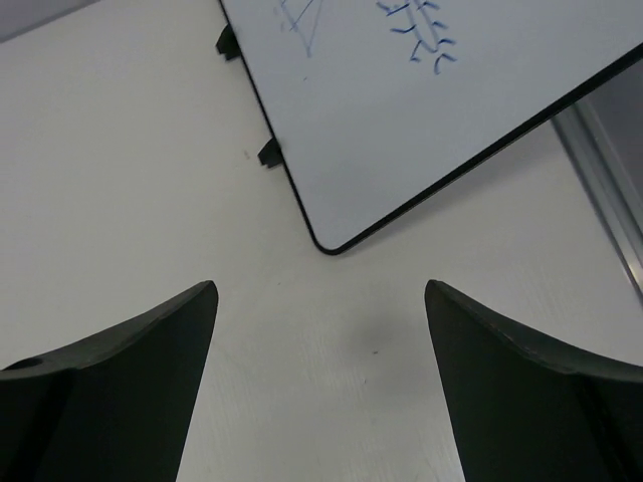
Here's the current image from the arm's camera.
1. pixel <37, 384> further from lens than pixel <230, 219>
A: Yes B: No
B
2. Are the camera and pixel <456, 151> separated by more than 40 cm?
A: Yes B: No
B
3. Which sits further from the lens, pixel <342, 44> or pixel <169, 390>?
A: pixel <342, 44> B: pixel <169, 390>
A
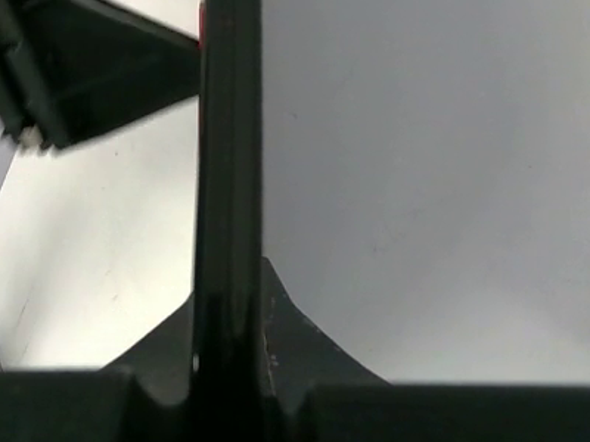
4. pixel <244, 429> further from lens than pixel <396, 59>
A: No B: Yes
A
5. Are the camera and pixel <435, 379> separated by more than 10 cm?
A: Yes B: No
A
6. Which sits further from the lens, pixel <378, 58> or pixel <96, 234>?
A: pixel <96, 234> B: pixel <378, 58>
A
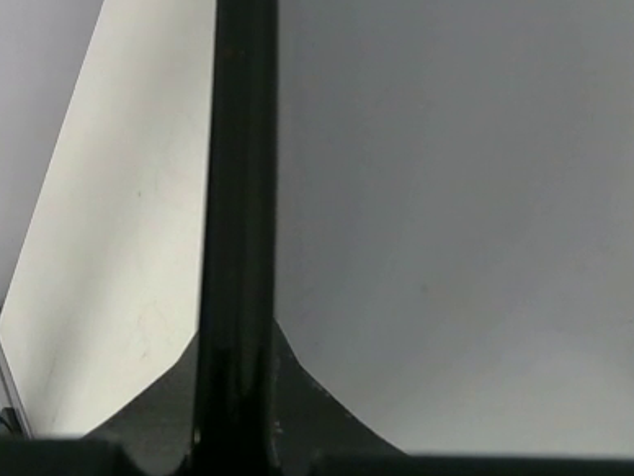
7. pixel <595, 367> further from lens than pixel <17, 35>
A: No B: Yes
A
8. Are the camera and pixel <396, 295> separated by more than 22 cm?
A: Yes B: No
A
9. Which sits further from the lens, pixel <476, 388> or pixel <44, 146>?
A: pixel <476, 388> B: pixel <44, 146>
B
